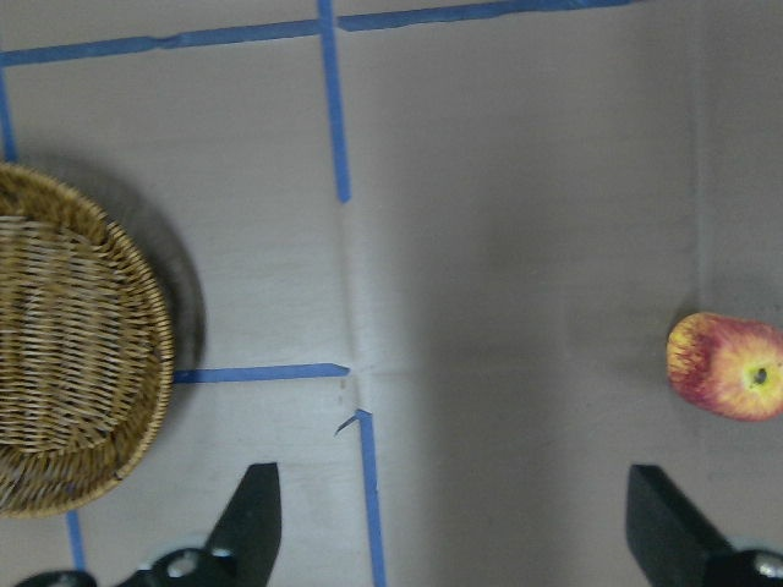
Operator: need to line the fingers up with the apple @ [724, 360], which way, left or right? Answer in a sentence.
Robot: The apple @ [724, 360] lies to the gripper's right.
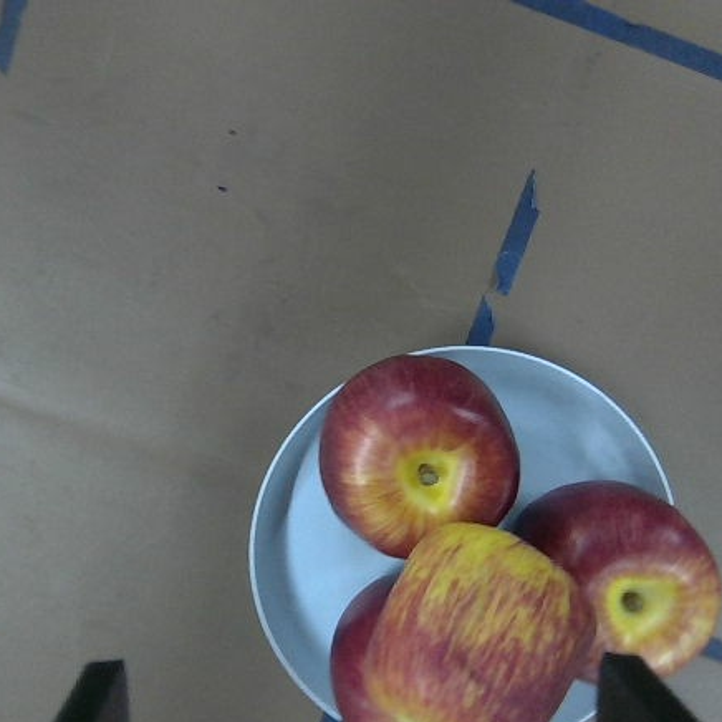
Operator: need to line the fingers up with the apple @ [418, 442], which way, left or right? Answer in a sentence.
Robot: The apple @ [418, 442] lies to the gripper's right.
